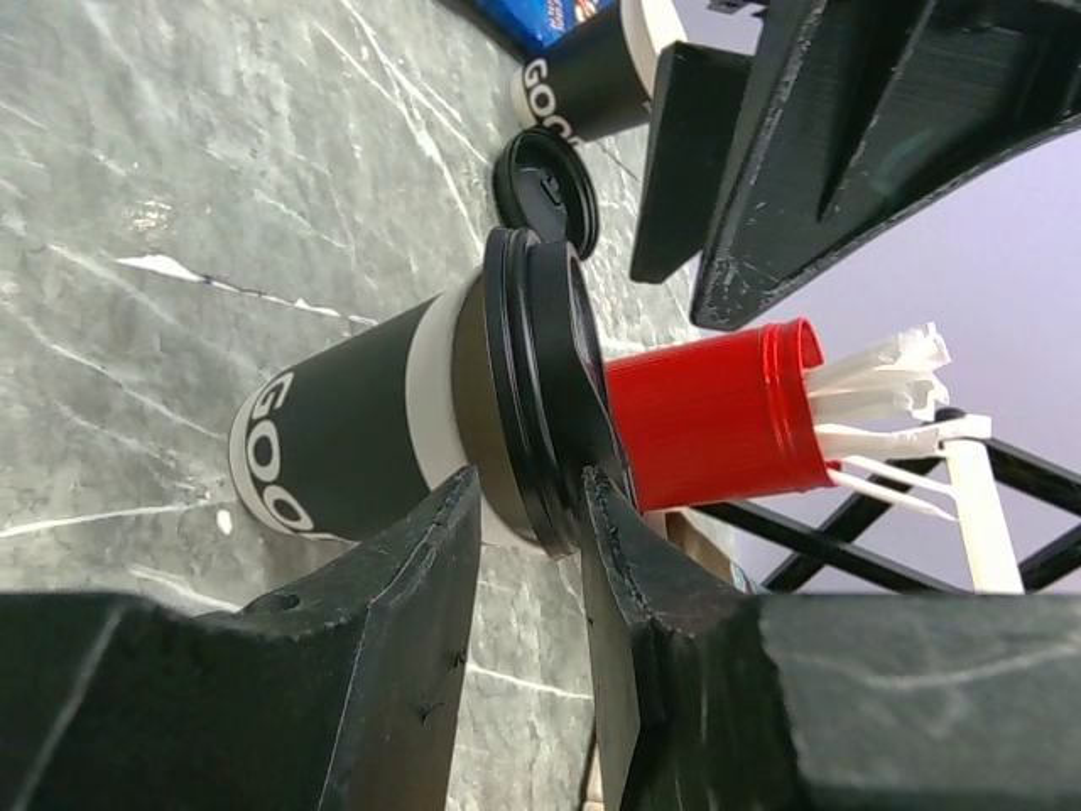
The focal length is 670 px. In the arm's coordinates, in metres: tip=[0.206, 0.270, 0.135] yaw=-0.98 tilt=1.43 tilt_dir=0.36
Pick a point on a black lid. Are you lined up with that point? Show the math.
Black lid: at (546, 195)
Where the gripper would land if lowered straight down: (519, 486)
Gap right in the image ~ 0.172 m
Gap up in the image ~ 0.265 m
Image right, in the arm's axes = (cos(yaw), sin(yaw)) = (cos(-0.98), sin(-0.98)) = (0.557, -0.830)
Image up, in the arm's axes = (-sin(yaw), cos(yaw)) = (0.830, 0.557)
Move = gap right * image right + gap up * image up = 0.172 * (0.557, -0.830) + 0.265 * (0.830, 0.557) = (0.316, 0.005) m
Target = tip + move = (0.206, 0.270) + (0.316, 0.005) = (0.522, 0.275) m
Distance to move = sqrt(0.316**2 + 0.005**2) = 0.316 m
Lined up (within 0.02 m)? 0.316 >= 0.02, so no
